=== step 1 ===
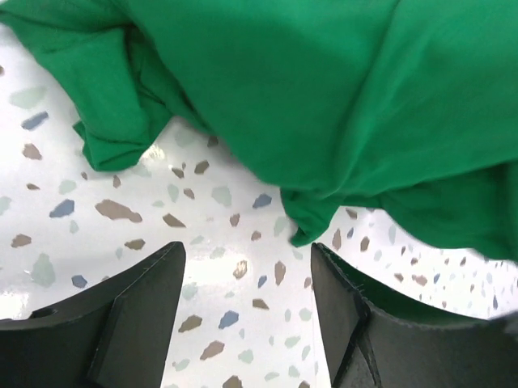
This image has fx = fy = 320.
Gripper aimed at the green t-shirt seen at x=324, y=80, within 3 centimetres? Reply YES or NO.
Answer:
NO
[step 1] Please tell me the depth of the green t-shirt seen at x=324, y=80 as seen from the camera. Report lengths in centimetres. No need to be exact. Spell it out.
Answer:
Fifteen centimetres
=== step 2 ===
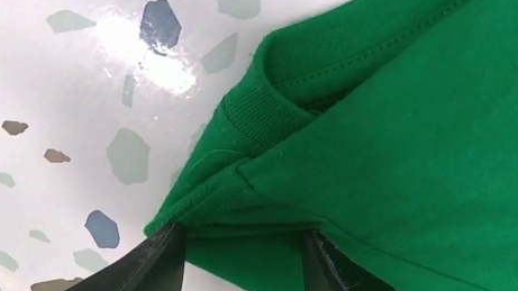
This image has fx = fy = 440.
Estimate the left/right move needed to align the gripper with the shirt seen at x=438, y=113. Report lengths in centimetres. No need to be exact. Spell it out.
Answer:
Right by six centimetres
